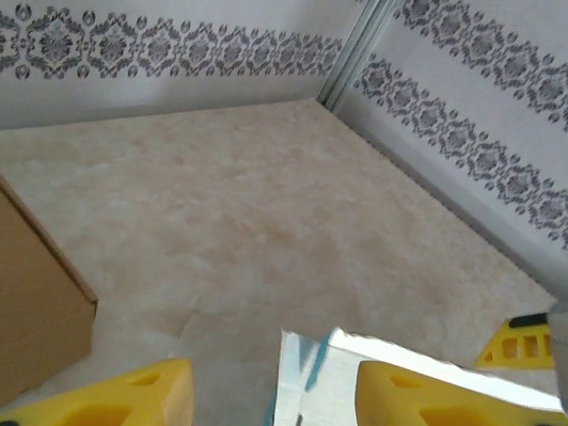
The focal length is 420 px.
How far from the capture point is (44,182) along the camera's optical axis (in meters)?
0.36

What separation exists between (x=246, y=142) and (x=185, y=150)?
97 mm

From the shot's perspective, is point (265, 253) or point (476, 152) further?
point (476, 152)

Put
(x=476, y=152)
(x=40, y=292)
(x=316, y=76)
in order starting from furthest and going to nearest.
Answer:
(x=316, y=76) → (x=476, y=152) → (x=40, y=292)

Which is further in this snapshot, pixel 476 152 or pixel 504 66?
pixel 476 152

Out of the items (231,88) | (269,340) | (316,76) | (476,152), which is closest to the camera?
(269,340)

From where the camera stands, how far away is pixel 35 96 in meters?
0.41

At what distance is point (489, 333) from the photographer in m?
0.47

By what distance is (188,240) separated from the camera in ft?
1.25

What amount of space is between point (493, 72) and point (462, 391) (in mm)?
688

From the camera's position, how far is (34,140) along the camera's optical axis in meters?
0.39

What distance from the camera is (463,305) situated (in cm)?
49.0

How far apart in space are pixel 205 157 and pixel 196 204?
0.09 meters

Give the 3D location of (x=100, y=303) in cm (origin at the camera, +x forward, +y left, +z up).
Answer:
(29.9, 13.3, -6.6)

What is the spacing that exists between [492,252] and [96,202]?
541 millimetres

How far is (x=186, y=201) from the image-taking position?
41.9 centimetres

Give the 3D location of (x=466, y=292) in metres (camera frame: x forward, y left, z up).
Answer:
(0.514, -0.222, -0.096)

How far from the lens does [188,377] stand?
0.282ft

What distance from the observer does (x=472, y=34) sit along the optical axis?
656 millimetres

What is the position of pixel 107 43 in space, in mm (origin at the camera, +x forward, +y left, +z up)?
(436, 184, 177)

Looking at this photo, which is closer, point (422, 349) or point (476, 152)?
point (422, 349)

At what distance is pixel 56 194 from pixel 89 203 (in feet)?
0.09

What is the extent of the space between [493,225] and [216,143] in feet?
1.57
